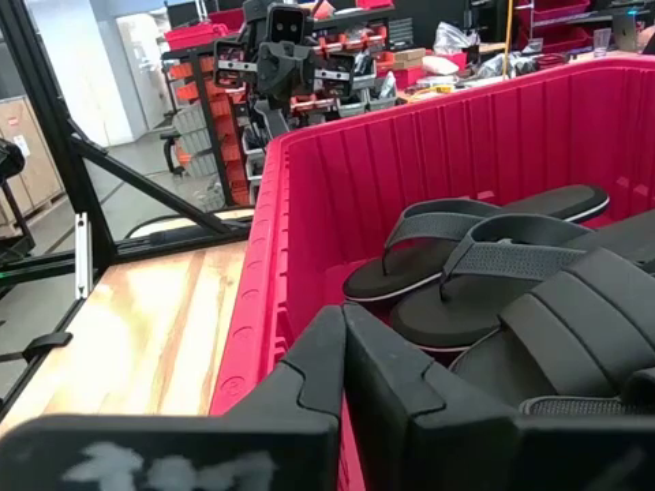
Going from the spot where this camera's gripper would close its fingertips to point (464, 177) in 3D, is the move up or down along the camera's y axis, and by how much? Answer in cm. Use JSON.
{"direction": "up", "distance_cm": 10.5}

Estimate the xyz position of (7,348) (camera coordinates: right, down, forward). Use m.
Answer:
(-1.691, 0.544, 2.187)

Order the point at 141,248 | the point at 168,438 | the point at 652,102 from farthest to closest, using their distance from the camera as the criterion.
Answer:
the point at 141,248, the point at 652,102, the point at 168,438

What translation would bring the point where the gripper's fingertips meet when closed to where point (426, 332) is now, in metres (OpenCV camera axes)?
(0.067, 0.043, 0.210)

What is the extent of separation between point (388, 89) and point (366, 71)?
0.483 feet

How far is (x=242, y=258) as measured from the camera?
28.85 inches

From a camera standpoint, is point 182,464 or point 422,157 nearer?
point 182,464

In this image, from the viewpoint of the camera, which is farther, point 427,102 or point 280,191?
point 427,102

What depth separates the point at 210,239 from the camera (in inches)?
31.16

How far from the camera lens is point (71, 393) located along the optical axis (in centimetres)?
47.4

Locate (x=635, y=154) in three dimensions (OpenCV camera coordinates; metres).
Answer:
(0.354, -0.105, 0.533)

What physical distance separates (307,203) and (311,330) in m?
0.423

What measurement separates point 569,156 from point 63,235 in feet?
11.972

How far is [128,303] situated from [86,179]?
0.237m

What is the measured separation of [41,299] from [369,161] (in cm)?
288.8

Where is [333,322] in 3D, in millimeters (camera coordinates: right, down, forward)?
(1, 16, 92)

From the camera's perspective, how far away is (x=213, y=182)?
3.036 m

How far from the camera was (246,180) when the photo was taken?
110.25 inches

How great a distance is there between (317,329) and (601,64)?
602 millimetres

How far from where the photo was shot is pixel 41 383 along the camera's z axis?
49.7 centimetres

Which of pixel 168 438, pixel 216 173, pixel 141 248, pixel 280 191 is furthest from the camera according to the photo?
pixel 216 173

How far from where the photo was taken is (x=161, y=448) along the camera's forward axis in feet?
0.111

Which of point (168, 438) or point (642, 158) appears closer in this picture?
point (168, 438)

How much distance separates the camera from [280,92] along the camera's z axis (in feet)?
1.847

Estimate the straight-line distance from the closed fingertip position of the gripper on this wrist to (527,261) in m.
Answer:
0.260

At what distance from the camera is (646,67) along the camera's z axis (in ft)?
1.639

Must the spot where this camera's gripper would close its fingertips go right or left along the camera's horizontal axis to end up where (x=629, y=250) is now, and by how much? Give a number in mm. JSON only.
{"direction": "right", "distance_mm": 234}
